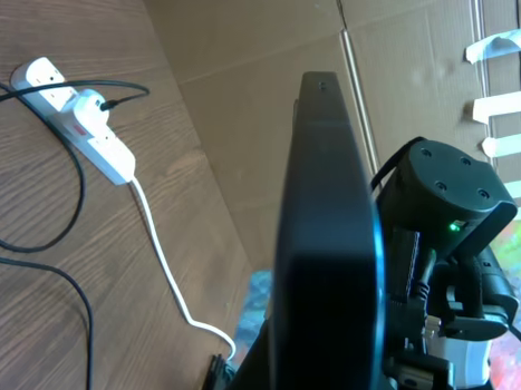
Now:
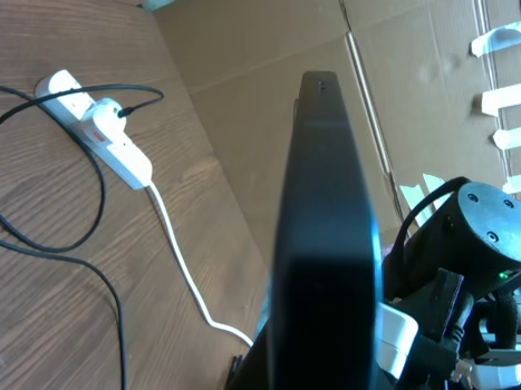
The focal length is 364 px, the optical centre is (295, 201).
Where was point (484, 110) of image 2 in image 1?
[475, 117]
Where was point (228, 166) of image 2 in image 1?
[215, 160]
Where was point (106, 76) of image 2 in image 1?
[90, 64]
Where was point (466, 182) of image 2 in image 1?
moved
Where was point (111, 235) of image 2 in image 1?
[88, 233]
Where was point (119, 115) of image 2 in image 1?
[102, 108]
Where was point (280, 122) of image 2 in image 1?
[270, 118]
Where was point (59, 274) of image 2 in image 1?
[31, 275]
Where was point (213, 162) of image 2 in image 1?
[200, 155]
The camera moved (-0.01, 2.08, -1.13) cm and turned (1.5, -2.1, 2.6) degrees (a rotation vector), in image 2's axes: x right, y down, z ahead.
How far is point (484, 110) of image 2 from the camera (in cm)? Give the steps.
Same point in image 1: (475, 117)
Lens distortion: small
Without the rotation = (475, 117) rotated by (-1.5, 2.1, -2.6) degrees = (487, 117)
Shift in y = 117 - 110 = 7 px, too small to triangulate
Depth by eye ≈ 93.2 cm
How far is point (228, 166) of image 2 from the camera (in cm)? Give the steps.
Same point in image 1: (215, 160)
Lens distortion: small
Without the rotation = (215, 160) rotated by (-1.5, 2.1, -2.6) degrees = (228, 173)
Shift in y = 173 - 166 = 7 px, too small to triangulate
Depth by eye ≈ 104.0 cm
